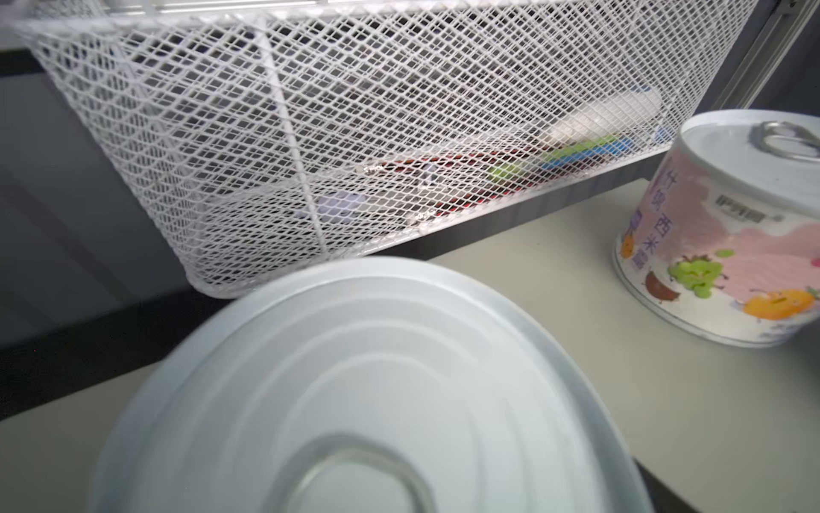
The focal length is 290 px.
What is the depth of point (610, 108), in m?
0.19
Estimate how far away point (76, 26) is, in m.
0.07
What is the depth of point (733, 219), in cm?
10.0
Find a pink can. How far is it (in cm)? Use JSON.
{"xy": [718, 243], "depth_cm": 10.6}
